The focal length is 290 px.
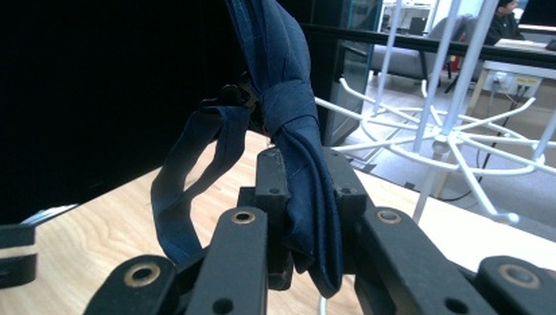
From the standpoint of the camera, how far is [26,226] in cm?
30.3

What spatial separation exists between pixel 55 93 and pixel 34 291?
0.668 metres

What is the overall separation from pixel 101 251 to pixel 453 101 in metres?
0.386

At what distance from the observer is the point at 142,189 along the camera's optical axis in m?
0.450

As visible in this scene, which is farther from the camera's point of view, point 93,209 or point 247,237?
point 93,209

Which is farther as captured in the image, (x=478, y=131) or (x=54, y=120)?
(x=478, y=131)

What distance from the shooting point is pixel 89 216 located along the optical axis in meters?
0.395

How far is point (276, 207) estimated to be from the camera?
7.9 cm

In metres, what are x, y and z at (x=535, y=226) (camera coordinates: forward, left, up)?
(1.357, -1.191, -0.321)

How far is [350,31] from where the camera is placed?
3.744 feet

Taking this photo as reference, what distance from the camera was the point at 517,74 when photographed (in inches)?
43.80

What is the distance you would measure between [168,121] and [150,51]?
0.882 feet

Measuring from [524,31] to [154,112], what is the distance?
1741 mm

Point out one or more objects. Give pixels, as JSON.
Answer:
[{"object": "navy bow tie", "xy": [287, 124]}]

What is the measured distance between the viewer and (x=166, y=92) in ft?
3.638

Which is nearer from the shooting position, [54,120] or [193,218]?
[193,218]

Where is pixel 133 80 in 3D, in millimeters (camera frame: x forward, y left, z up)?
(977, 487, 262)

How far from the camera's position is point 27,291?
29.7 centimetres
